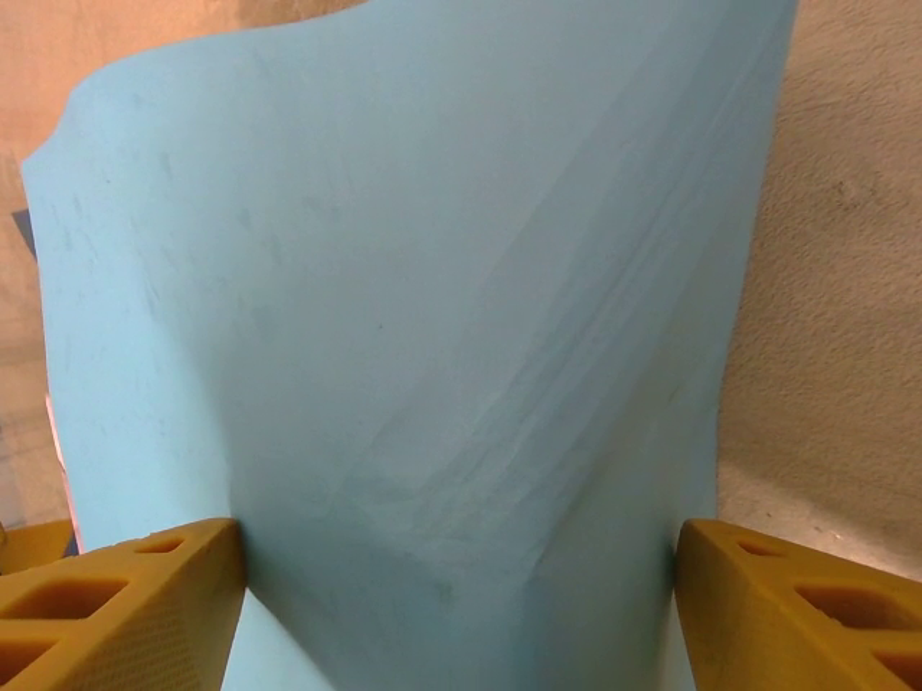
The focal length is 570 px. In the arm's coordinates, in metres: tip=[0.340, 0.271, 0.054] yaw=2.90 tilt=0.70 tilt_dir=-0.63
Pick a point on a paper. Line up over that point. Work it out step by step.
Paper: at (392, 265)
Where the gripper would land: (461, 546)
Offset right in the picture ≈ -0.011 m
Offset up in the picture ≈ 0.047 m
Picture right, in the arm's axes = (cos(yaw), sin(yaw)) = (cos(2.90), sin(2.90)) = (-0.971, 0.239)
Picture up, in the arm's axes = (-sin(yaw), cos(yaw)) = (-0.239, -0.971)
Move = offset right * picture right + offset up * picture up = -0.011 * (-0.971, 0.239) + 0.047 * (-0.239, -0.971) = (-0.001, -0.048) m
New position = tip + move = (0.340, 0.271) + (-0.001, -0.048) = (0.339, 0.223) m
Length of the move = sqrt((-0.001)^2 + (-0.048)^2) = 0.048 m
Lined up to begin with (within 0.02 m)? 0.048 >= 0.02, so no
